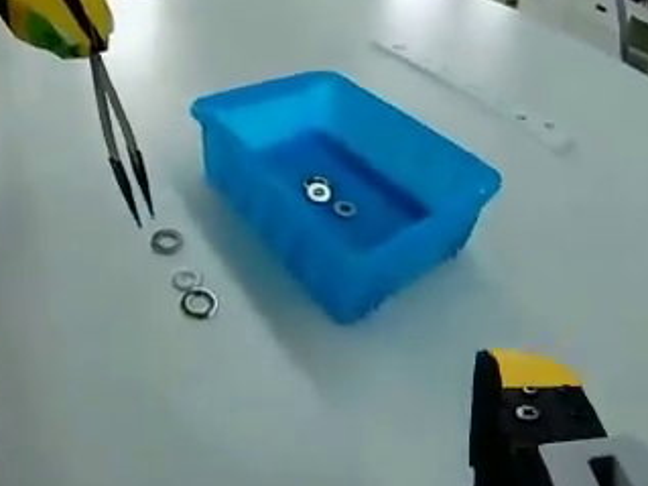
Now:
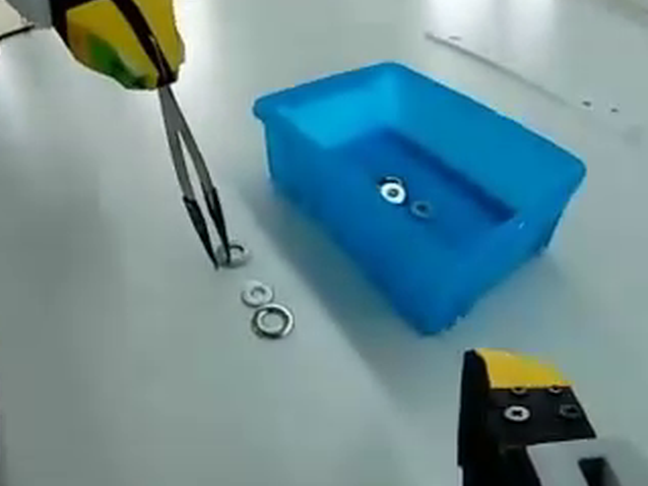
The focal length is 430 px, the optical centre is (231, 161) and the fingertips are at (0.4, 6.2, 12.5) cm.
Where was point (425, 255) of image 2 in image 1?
[344, 250]
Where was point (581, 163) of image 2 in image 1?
[498, 174]
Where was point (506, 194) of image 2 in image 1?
[425, 198]
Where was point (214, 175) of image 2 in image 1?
[140, 139]
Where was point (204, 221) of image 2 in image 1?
[130, 185]
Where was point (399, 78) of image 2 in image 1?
[333, 86]
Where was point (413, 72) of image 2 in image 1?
[348, 81]
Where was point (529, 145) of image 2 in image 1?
[449, 155]
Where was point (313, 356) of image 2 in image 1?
[237, 339]
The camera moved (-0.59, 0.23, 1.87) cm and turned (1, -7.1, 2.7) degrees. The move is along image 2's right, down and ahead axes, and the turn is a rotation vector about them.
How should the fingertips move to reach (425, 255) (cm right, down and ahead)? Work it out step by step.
In image 1: (344, 250)
Lens distortion: too large to triangulate
Estimated depth ≈ 15.1 cm
Right of the camera ≈ 7.5 cm
Down from the camera ≈ 3.6 cm
From the fingertips = (right, down, depth) - fingertips = (7.5, 3.6, 15.1) - (0.4, 6.2, 12.5) = (7.1, -2.6, 2.6) cm
Between the fingers? no
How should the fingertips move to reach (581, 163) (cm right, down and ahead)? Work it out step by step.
In image 1: (498, 174)
Lens distortion: too large to triangulate
Estimated depth ≈ 16.8 cm
Right of the camera ≈ 18.2 cm
Down from the camera ≈ 0.1 cm
From the fingertips = (right, down, depth) - fingertips = (18.2, 0.1, 16.8) - (0.4, 6.2, 12.5) = (17.8, -6.1, 4.3) cm
Between the fingers? no
